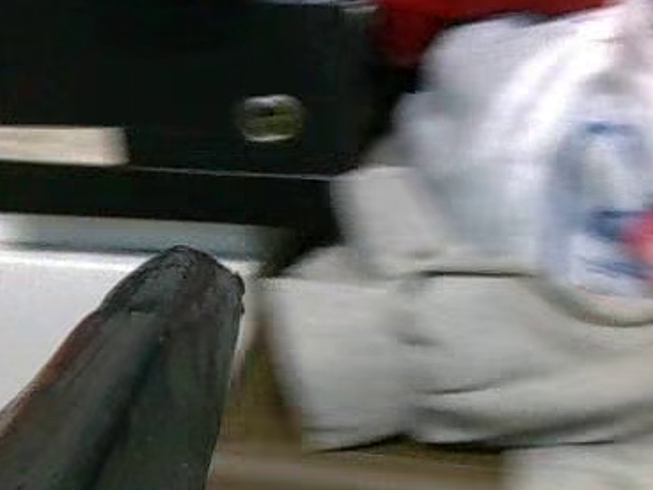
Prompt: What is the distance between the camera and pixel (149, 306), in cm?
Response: 7.9 centimeters

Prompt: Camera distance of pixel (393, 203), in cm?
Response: 34.0 centimeters

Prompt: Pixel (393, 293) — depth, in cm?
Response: 27.3 centimeters

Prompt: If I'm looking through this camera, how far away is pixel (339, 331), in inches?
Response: 10.3 inches

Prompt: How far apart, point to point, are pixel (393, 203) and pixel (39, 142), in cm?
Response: 17.1 centimeters

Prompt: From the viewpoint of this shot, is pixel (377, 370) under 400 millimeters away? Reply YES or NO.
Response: YES

